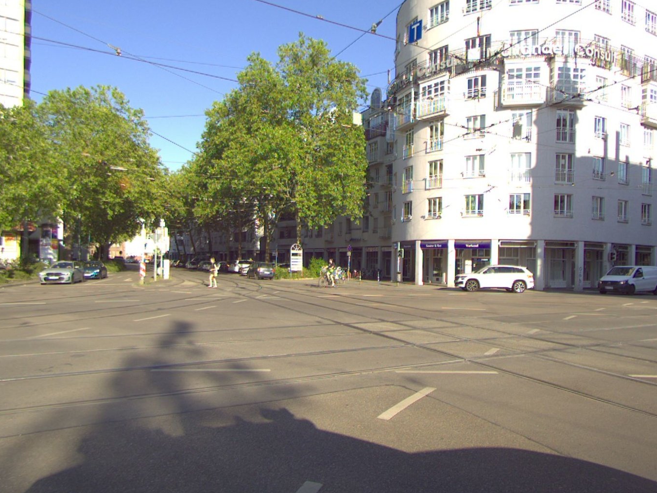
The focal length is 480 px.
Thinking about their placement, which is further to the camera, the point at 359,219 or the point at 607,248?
the point at 359,219

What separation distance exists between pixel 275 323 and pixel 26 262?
30926 mm

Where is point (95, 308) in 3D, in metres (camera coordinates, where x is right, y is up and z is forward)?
(-6.38, -1.62, 12.78)

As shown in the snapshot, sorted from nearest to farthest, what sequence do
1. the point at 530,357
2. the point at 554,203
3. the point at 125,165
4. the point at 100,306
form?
the point at 530,357 → the point at 100,306 → the point at 554,203 → the point at 125,165

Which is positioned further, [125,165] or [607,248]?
[125,165]

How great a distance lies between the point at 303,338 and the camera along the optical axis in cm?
877

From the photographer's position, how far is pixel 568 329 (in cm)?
1099

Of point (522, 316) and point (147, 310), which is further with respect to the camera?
point (522, 316)

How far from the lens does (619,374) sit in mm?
6815

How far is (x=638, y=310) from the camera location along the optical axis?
52.1 feet

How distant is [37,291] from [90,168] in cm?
3162

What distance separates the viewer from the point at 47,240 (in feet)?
128

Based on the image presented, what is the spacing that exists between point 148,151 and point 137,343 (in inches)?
1615

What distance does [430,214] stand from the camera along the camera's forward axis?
37431mm

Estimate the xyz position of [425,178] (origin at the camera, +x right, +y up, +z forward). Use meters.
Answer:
(7.54, 5.08, 37.99)

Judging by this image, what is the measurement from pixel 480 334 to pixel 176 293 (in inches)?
472

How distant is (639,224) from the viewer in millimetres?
38785

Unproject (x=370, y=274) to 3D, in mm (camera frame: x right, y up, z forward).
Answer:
(3727, -2457, 43652)

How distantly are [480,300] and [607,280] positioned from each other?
1874 centimetres

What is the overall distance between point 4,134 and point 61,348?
25.1 meters

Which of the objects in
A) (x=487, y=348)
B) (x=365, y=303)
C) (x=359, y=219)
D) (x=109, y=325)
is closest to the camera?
(x=487, y=348)

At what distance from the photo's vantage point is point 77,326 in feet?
30.7

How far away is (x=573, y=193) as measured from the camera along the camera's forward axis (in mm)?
34842
